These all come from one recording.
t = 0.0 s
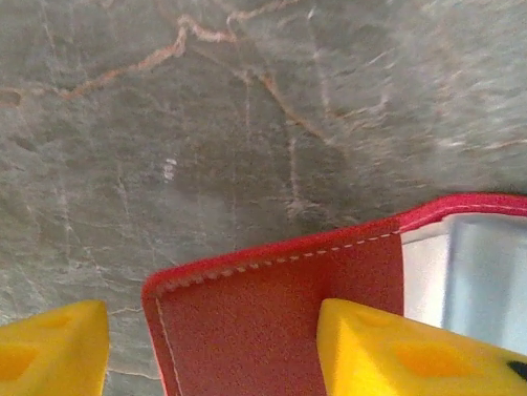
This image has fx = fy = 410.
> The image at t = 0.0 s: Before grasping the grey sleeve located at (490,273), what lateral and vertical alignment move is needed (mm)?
Depth aside, aligning with the grey sleeve located at (490,273) needs a move of 70 millimetres to the right and 3 millimetres up.
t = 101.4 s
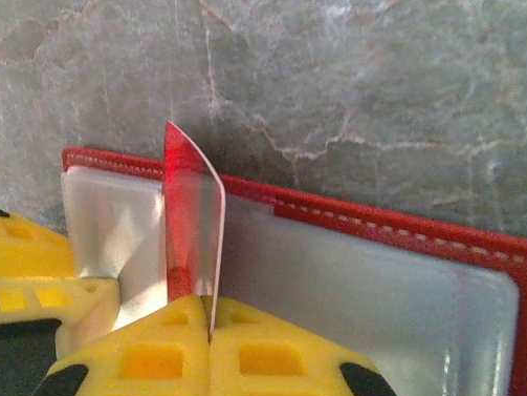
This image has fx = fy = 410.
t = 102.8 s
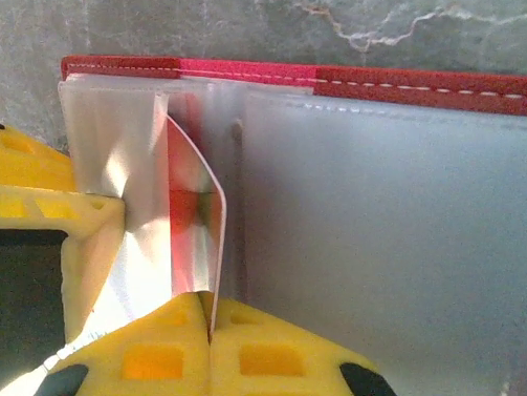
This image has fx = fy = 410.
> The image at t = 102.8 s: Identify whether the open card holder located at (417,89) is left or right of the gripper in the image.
Measured against the claw, the open card holder located at (417,89) lies right.
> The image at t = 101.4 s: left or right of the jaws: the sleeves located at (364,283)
The sleeves located at (364,283) is positioned to the gripper's right.
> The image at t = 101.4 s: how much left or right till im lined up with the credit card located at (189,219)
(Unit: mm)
Compared with the fingertips, the credit card located at (189,219) sits off to the side by 6 millimetres to the left.
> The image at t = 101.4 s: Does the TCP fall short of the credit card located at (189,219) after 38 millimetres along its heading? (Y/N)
N.
